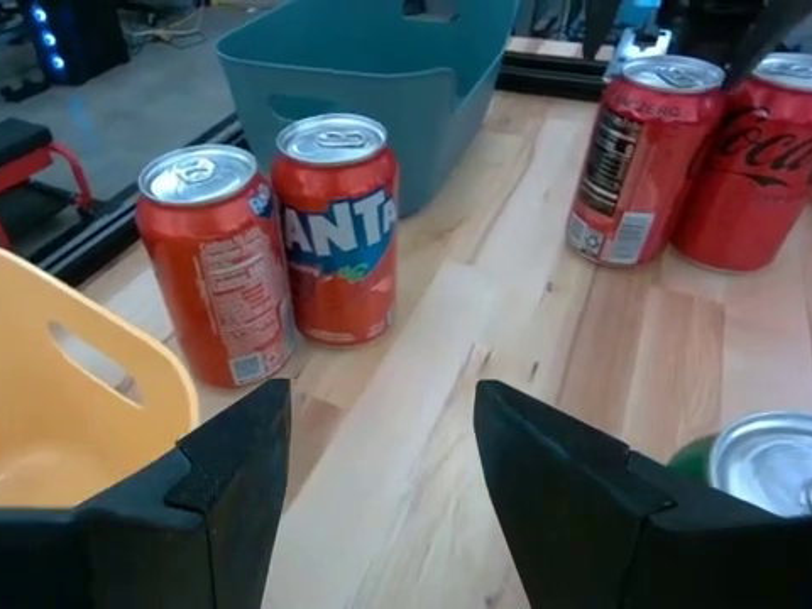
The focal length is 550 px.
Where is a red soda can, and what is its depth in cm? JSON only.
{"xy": [335, 166], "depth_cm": 25.8}
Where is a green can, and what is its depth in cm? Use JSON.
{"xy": [787, 459], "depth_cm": 12.9}
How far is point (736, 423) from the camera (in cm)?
13.8
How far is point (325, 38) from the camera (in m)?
0.55
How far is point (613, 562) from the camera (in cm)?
6.2
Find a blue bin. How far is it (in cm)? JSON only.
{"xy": [332, 56], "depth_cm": 56.3}
